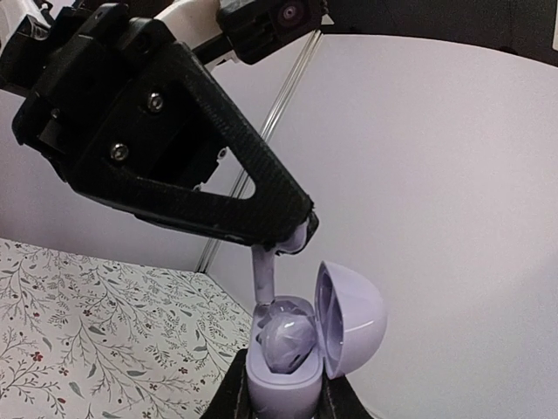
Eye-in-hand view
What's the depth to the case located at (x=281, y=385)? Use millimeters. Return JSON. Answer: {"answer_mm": 60}
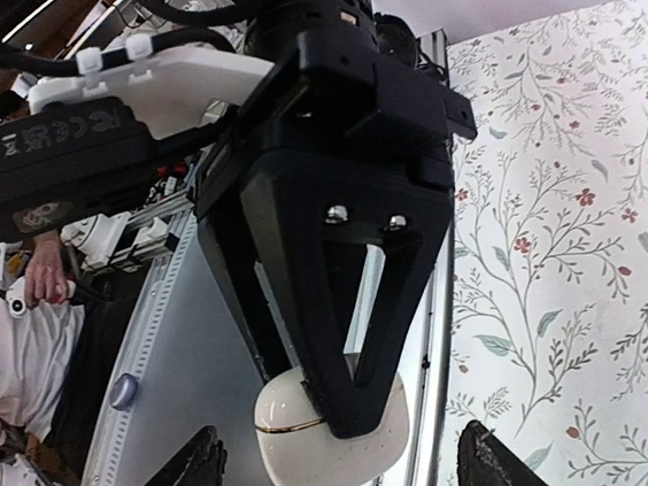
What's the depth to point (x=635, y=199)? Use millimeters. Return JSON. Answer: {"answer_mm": 267}
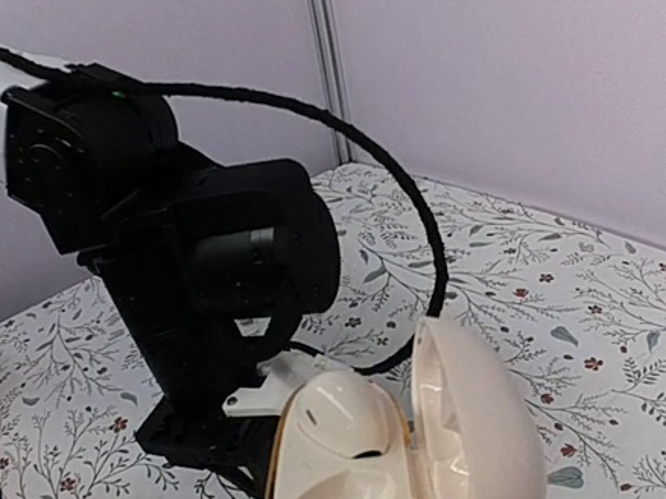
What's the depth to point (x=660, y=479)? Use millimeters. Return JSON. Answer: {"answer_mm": 283}
